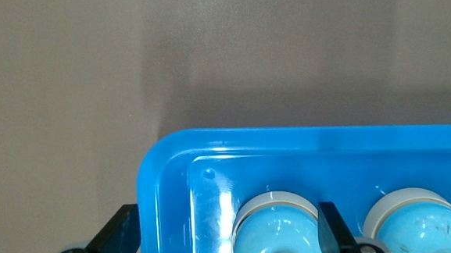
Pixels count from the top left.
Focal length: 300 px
Operator: To move the tray at column 309, row 139 away from the middle of the image, do I slide it left or right?
Robot: Right
Operator: If a crop mistakenly cut the part of the tray at column 309, row 139 out of the photo, which half was kept, left or right?
Robot: Left
